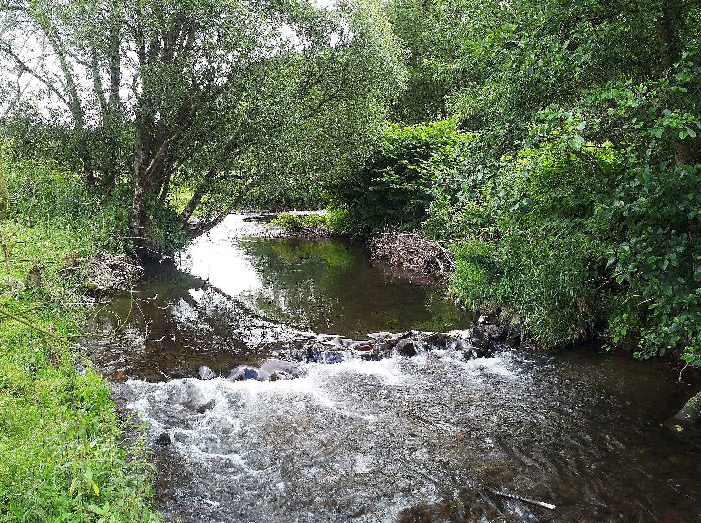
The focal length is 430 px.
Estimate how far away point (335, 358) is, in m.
7.125
